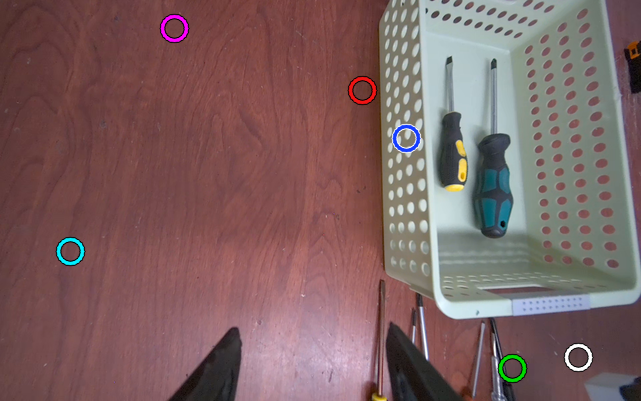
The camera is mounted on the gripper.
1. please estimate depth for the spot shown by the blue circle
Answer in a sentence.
The spot shown by the blue circle is at a depth of 19.3 cm.
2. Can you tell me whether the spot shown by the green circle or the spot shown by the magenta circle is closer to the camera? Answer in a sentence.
Between the spot shown by the green circle and the spot shown by the magenta circle, the one that comes first in depth is the spot shown by the magenta circle.
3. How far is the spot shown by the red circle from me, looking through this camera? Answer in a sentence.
The distance from the camera to the spot shown by the red circle comes out to 25.0 cm.
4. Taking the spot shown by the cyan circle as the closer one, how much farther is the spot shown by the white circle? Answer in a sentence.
Compared with the spot shown by the cyan circle, the spot shown by the white circle is farther from the lens by 9.8 cm.
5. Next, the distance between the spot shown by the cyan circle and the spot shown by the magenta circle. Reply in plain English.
Straight-line distance, the spot shown by the cyan circle to the spot shown by the magenta circle: 20.4 cm.
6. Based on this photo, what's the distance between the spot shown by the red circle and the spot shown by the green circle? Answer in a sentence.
The distance of the spot shown by the red circle from the spot shown by the green circle is about 34.0 cm.
